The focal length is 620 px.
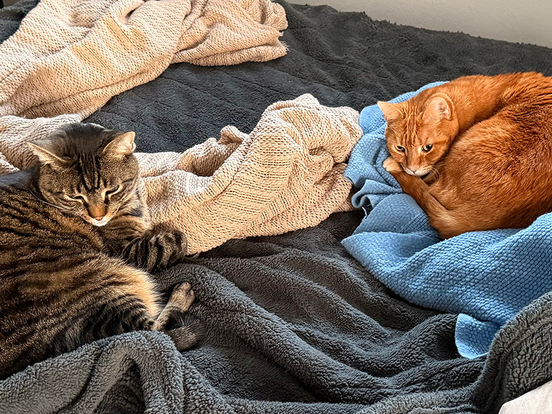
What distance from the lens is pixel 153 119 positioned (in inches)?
79.1

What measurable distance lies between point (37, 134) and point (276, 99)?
2.60 feet

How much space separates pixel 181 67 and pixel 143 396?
1.39 m

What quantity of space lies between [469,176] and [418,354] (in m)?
0.53

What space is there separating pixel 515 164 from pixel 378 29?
43.1 inches

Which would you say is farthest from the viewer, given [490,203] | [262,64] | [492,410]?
[262,64]

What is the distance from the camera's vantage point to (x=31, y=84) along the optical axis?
1.91m

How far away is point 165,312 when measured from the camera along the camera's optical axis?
1372mm

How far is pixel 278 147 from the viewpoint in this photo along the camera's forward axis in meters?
1.56

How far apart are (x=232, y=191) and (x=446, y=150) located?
0.64 meters

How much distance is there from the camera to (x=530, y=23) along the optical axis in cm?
252

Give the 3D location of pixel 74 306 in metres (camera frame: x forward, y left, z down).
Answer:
(1.27, 0.41, 0.20)

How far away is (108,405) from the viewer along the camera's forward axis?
117 centimetres

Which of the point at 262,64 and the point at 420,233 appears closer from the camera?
the point at 420,233

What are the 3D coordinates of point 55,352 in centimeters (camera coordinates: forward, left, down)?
(121, 43, 28)

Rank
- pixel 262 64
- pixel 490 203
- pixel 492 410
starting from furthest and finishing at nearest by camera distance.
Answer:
pixel 262 64 → pixel 490 203 → pixel 492 410

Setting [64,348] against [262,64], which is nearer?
[64,348]

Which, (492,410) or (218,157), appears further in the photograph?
(218,157)

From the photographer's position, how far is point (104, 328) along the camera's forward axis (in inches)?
50.1

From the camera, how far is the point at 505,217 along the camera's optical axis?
4.97 feet

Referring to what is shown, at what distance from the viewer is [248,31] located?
2265mm

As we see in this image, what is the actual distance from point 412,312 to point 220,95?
1064mm

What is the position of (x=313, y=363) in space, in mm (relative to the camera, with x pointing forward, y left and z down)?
(1255, -76, 316)
